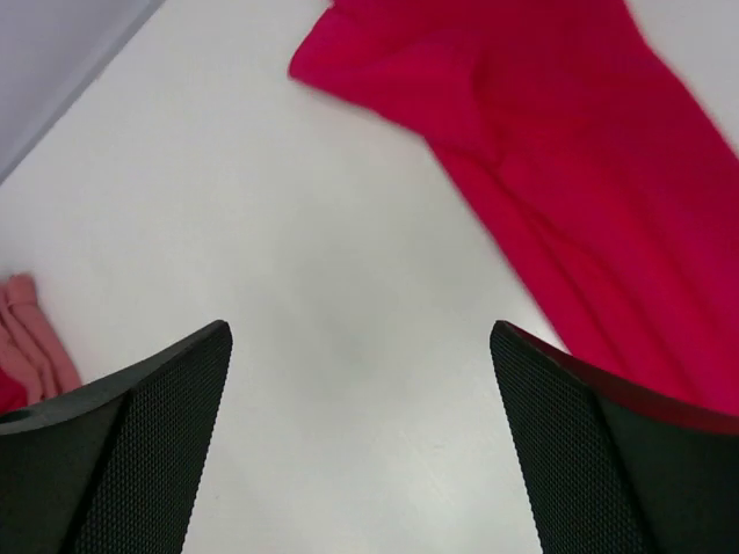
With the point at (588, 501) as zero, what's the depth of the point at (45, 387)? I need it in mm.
roughly 349 millimeters
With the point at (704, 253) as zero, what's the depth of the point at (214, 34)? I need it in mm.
roughly 121 millimeters
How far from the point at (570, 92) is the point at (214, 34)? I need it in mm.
roughly 319 millimeters
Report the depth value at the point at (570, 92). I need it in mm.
roughly 327 millimeters
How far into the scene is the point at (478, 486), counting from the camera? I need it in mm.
roughly 348 millimeters
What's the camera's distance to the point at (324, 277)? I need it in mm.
roughly 387 millimeters
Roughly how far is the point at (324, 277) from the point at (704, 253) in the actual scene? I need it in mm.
roughly 277 millimeters
